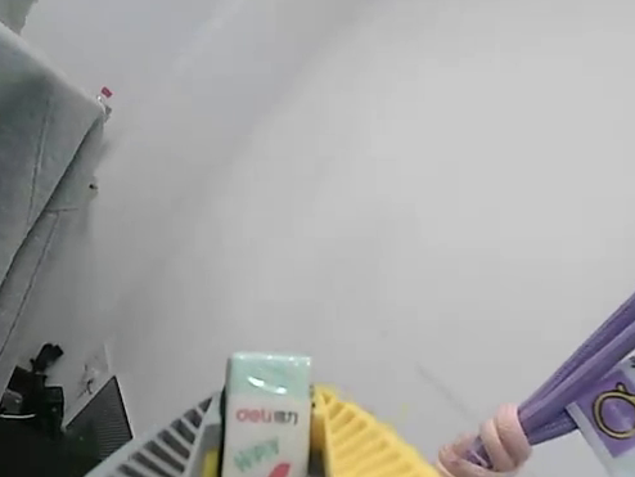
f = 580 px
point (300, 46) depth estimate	162.6 centimetres
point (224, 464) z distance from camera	13.6 centimetres
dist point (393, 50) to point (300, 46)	37.6 centimetres
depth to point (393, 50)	134.1 centimetres
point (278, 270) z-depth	122.9 centimetres
